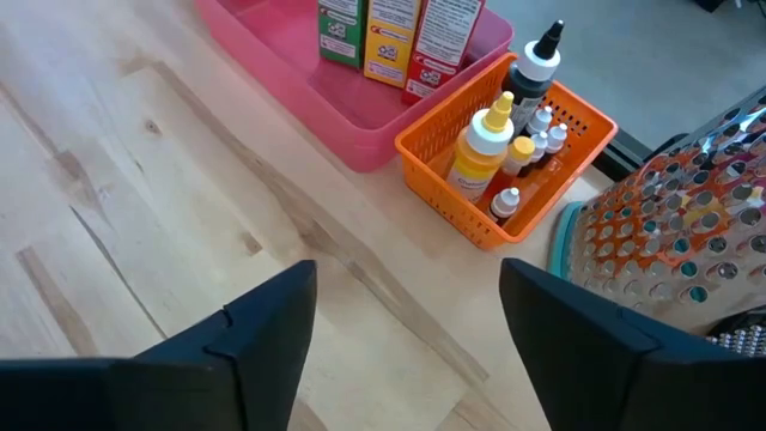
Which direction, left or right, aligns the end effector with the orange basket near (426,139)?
Right.

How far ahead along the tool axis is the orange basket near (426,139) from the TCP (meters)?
0.216 m.

